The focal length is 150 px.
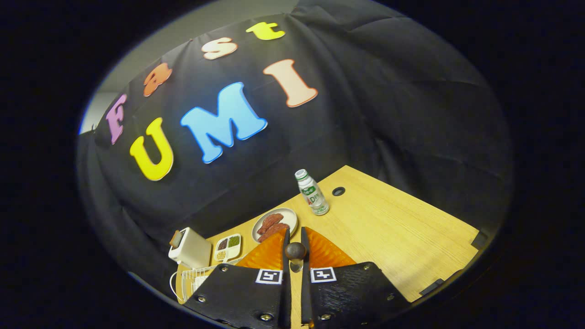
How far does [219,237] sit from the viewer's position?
2.054ft

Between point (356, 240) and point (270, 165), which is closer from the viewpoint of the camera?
point (356, 240)

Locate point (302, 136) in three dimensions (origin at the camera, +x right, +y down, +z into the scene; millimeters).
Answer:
(25, -184, 688)

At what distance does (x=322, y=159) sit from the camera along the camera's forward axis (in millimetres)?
752

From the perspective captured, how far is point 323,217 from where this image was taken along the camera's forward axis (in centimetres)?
48.9

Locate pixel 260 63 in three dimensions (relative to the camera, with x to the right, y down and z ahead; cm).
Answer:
(-17.4, -58.3, 51.7)

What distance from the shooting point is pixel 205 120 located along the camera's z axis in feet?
1.775

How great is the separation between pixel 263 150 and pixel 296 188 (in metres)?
0.273

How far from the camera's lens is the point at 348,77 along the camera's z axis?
1.934ft

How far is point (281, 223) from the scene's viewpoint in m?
0.534

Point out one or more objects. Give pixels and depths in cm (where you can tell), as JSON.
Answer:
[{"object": "white toaster", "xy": [189, 247], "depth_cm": 41.3}, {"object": "spoon", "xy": [296, 251]}, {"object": "pale round plate", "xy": [288, 214], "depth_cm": 57.2}, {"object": "small compartment tray", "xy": [227, 247], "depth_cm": 51.1}, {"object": "upright bottle", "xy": [312, 193], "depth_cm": 45.7}, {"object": "white wire dish rack", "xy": [191, 279]}]

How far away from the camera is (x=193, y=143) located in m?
0.553

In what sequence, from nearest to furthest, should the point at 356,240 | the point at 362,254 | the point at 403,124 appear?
the point at 362,254
the point at 356,240
the point at 403,124

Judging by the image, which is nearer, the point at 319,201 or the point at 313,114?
the point at 319,201

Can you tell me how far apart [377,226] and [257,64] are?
87.0 centimetres

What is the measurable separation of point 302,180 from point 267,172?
0.294 m

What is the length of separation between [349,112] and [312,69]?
32.3cm

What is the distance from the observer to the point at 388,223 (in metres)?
0.329
